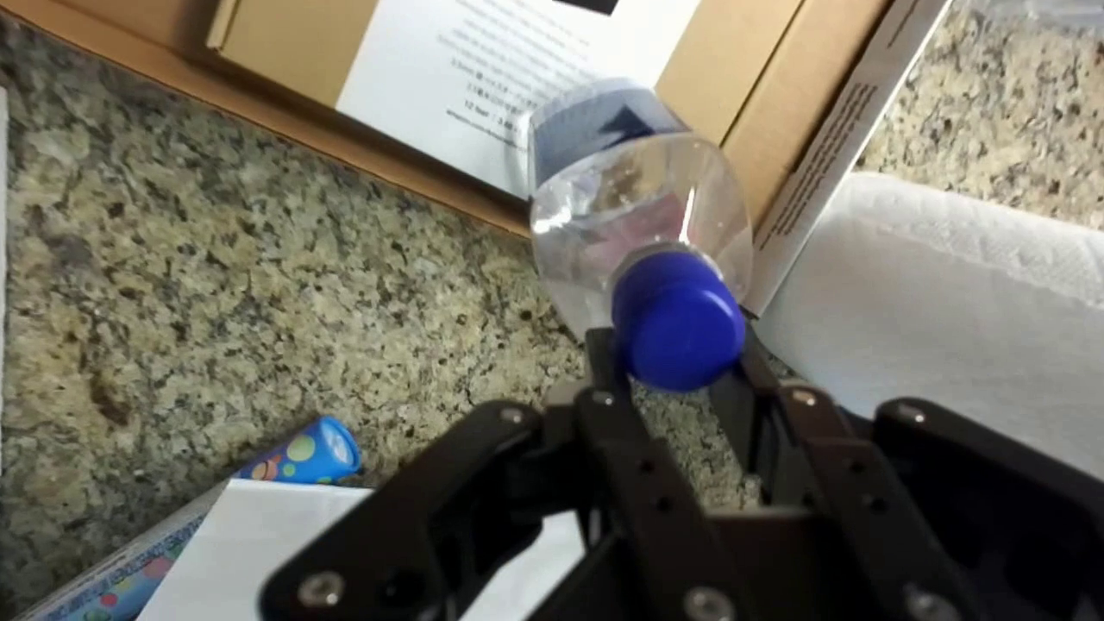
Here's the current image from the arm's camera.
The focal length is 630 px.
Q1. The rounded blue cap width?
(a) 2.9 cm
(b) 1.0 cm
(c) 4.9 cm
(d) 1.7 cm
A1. (a)

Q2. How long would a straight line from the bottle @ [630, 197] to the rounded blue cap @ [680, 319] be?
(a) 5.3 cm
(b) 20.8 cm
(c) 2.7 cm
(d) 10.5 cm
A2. (a)

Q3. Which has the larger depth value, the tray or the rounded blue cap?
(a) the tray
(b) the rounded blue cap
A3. (a)

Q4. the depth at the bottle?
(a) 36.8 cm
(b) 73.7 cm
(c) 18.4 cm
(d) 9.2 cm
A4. (c)

